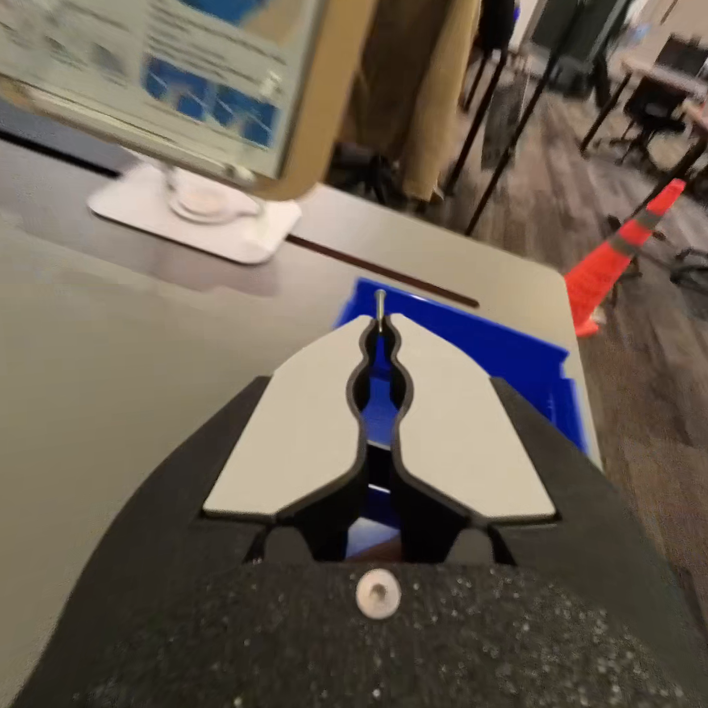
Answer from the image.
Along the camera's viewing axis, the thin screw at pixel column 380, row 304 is 151 millimetres out.
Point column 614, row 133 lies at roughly 3997 millimetres from the camera.
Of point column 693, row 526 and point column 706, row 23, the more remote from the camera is point column 706, row 23.
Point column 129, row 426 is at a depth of 316 millimetres.
